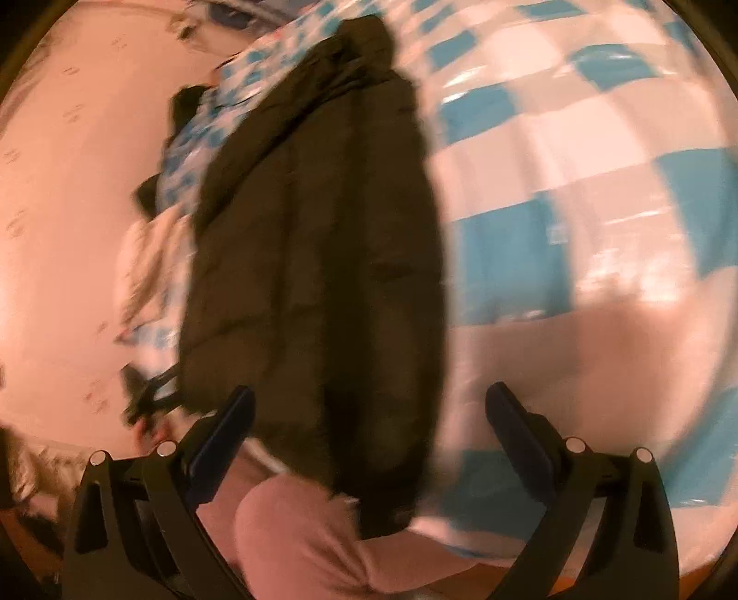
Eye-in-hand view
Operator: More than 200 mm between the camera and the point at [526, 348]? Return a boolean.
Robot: false
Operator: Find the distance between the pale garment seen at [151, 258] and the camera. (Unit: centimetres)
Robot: about 53.9 cm
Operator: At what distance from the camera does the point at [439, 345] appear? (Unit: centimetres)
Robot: about 13.1 cm
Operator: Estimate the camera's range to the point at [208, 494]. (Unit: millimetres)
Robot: about 62 mm
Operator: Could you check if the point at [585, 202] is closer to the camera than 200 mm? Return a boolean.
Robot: true
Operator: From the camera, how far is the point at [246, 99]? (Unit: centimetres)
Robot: about 58.9 cm
